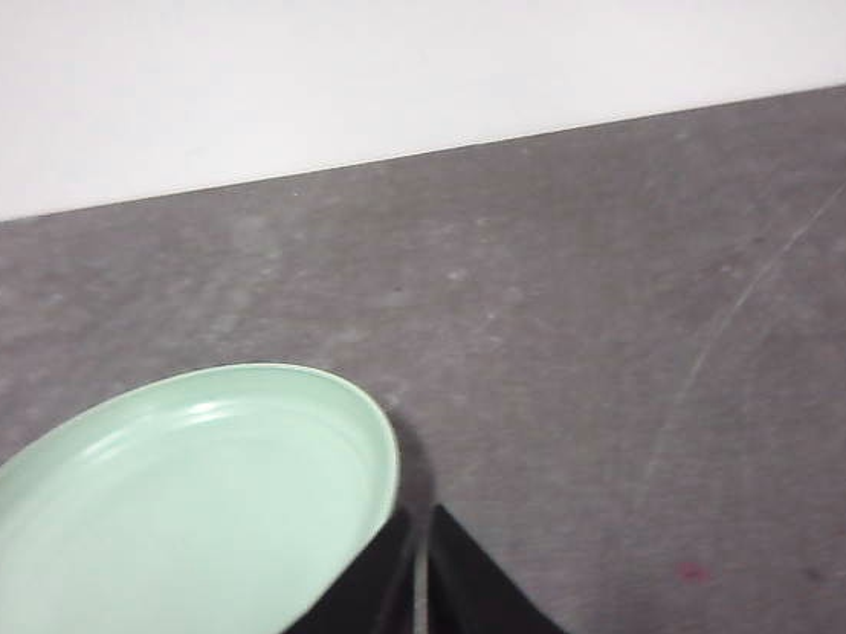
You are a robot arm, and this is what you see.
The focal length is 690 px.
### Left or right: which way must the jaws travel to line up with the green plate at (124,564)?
Left

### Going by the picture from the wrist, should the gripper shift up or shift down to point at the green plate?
Down

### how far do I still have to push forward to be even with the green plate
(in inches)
5.5 inches

